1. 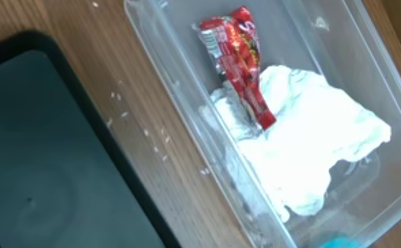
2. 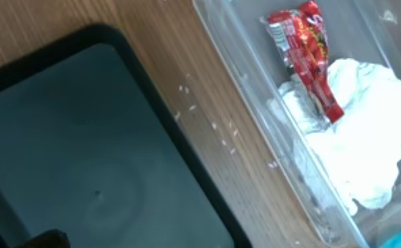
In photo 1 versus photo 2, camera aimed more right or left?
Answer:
Right
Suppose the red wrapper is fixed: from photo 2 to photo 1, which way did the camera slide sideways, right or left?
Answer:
Right
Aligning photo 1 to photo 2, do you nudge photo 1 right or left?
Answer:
Right
